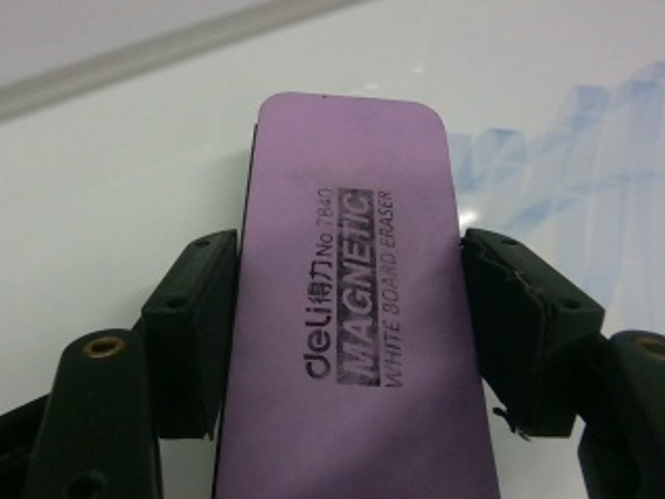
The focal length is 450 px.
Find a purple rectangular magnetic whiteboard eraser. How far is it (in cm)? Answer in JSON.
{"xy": [354, 421], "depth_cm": 7.6}
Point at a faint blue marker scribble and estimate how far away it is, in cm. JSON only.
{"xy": [574, 181], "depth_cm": 15.0}
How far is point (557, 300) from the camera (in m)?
0.068
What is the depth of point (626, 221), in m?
0.143
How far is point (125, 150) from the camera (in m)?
0.156
